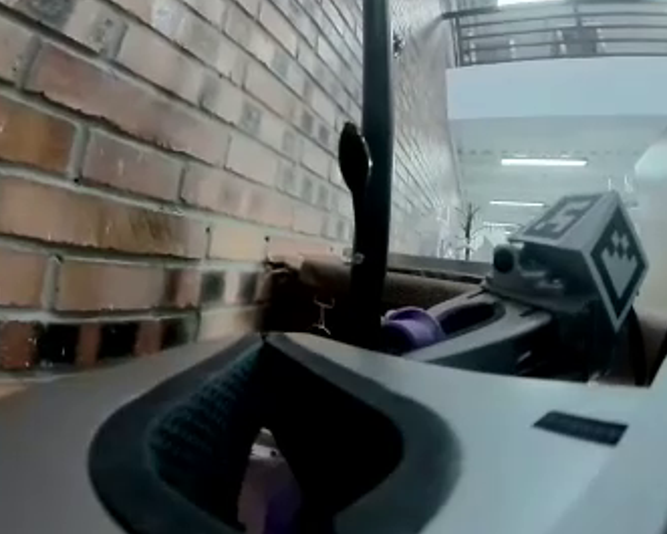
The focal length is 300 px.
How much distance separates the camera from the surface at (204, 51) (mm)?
286mm

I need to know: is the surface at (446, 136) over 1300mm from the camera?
yes

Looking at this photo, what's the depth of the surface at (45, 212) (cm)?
18.4cm

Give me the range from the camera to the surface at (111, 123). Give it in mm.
215mm

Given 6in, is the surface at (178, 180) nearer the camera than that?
no

